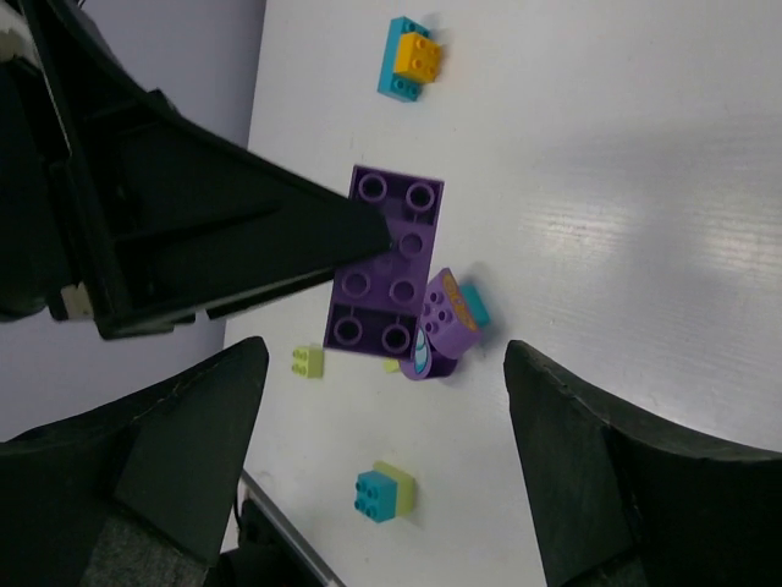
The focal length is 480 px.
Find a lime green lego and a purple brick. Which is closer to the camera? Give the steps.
Lime green lego: pixel (406, 482), depth ~ 41.3 cm
Purple brick: pixel (375, 292), depth ~ 15.9 cm
Depths: 15.9 < 41.3
Answer: purple brick
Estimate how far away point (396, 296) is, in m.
0.161
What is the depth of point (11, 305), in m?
0.146
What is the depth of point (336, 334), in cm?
15.9
